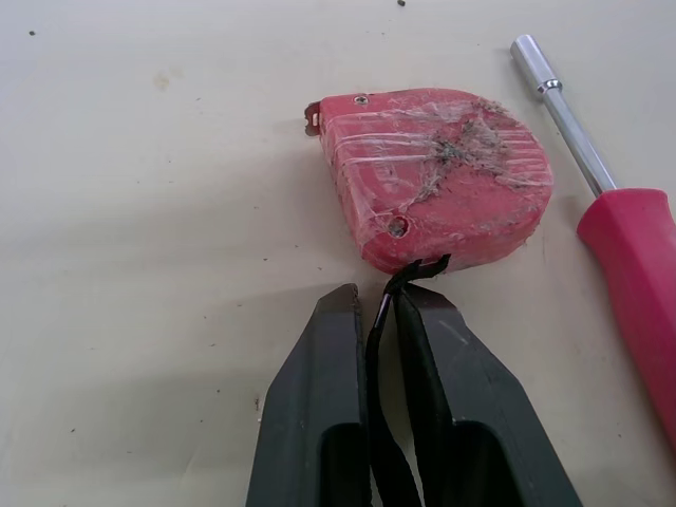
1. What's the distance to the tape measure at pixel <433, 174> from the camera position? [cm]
10.0 cm.
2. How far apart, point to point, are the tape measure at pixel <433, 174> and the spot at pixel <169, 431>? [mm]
82 mm.
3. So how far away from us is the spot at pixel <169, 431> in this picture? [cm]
8.7 cm.
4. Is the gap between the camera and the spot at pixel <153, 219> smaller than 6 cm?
No.
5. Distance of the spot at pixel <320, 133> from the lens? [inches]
4.7 in.
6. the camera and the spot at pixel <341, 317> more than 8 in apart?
No.
